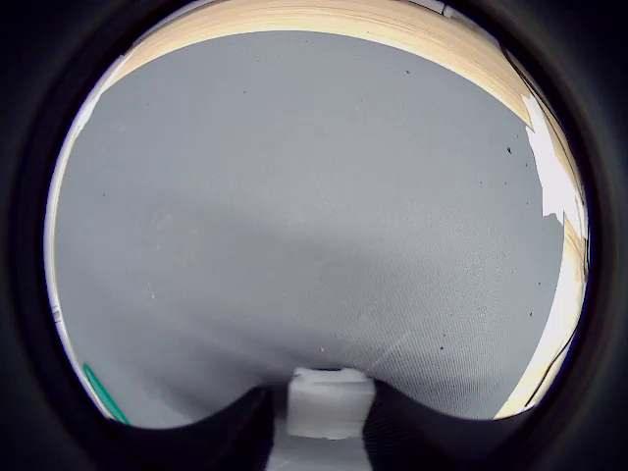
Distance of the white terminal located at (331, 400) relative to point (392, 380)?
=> About 22 mm
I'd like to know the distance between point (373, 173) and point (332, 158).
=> About 12 mm
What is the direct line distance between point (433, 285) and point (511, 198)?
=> About 46 mm
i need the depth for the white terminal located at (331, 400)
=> About 66 mm
